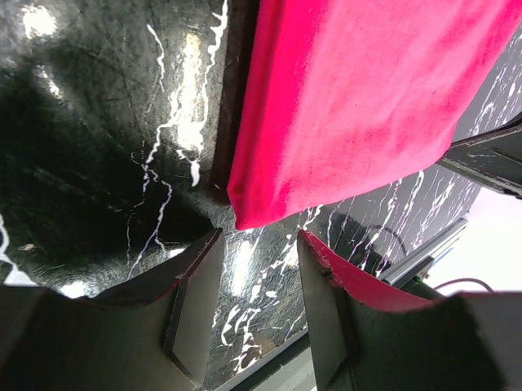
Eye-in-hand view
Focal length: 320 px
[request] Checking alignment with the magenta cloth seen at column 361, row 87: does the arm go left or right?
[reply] right
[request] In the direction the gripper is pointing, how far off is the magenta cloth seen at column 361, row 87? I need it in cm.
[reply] 5.7 centimetres
